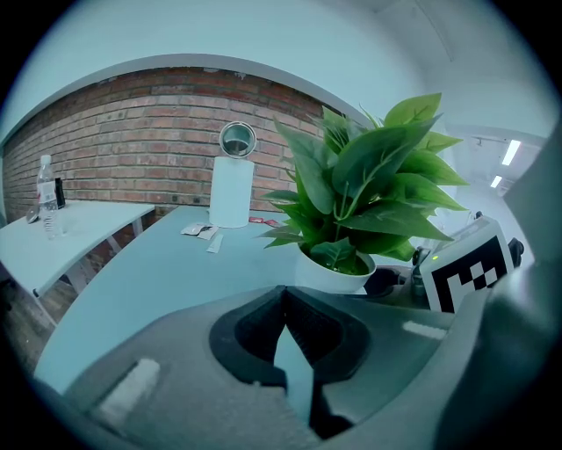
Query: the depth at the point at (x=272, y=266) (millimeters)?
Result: Roughly 263 millimeters from the viewpoint.
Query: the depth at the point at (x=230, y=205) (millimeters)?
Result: Roughly 384 millimeters from the viewpoint.
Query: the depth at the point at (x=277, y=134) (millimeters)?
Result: Roughly 570 millimeters from the viewpoint.
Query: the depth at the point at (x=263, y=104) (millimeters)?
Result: Roughly 496 millimeters from the viewpoint.
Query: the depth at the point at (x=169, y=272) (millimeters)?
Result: Roughly 180 millimeters from the viewpoint.
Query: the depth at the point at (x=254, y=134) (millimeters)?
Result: Roughly 408 millimeters from the viewpoint.
